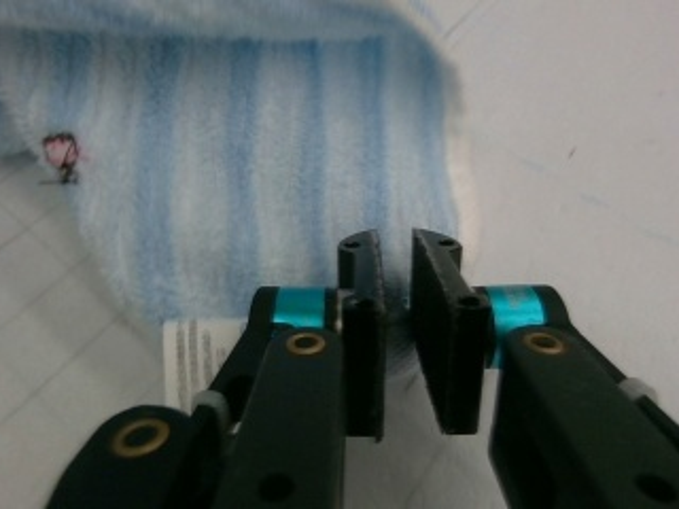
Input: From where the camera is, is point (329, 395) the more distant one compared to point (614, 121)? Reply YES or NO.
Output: NO
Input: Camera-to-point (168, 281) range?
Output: approximately 11.2 cm
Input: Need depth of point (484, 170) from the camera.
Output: approximately 13.5 cm
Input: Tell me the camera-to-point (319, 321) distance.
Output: approximately 7.7 cm
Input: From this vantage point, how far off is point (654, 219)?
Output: approximately 12.8 cm
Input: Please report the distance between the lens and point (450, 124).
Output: approximately 13.9 cm
